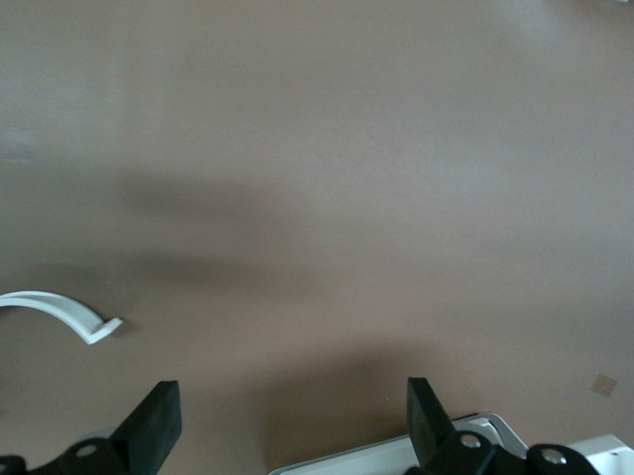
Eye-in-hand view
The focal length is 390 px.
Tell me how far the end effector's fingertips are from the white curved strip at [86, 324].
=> That's about 31.2 cm.
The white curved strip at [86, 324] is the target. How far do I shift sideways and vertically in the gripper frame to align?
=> It's 22.4 cm to the left and 3.9 cm down in the gripper's frame.
